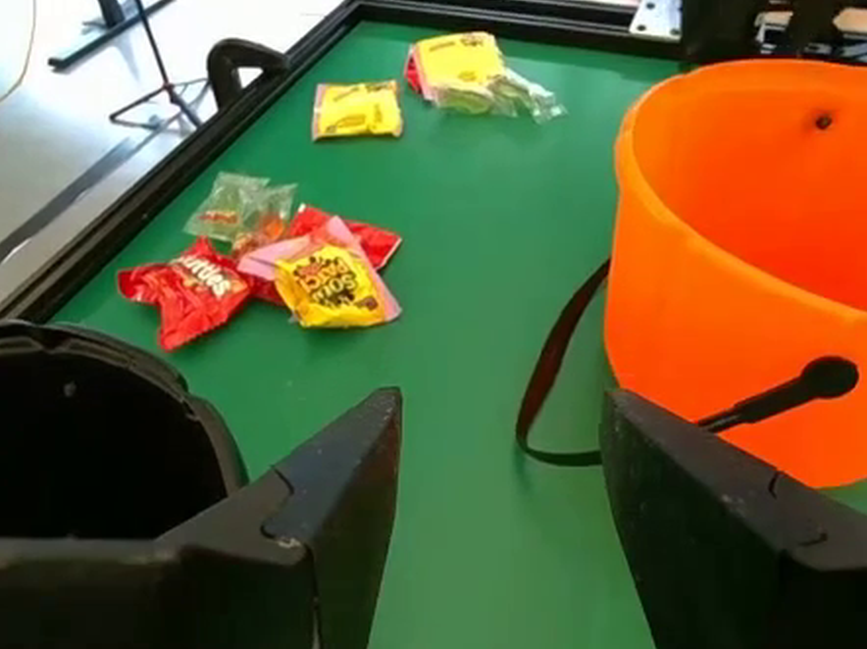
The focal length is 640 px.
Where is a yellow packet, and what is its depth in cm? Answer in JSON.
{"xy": [326, 287], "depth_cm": 36.7}
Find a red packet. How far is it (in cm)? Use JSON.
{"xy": [195, 287], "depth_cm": 37.9}
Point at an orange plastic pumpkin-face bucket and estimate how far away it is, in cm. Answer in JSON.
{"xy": [832, 208], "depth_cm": 33.0}
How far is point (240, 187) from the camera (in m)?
0.458
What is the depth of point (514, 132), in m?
0.513
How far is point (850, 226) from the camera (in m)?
0.329
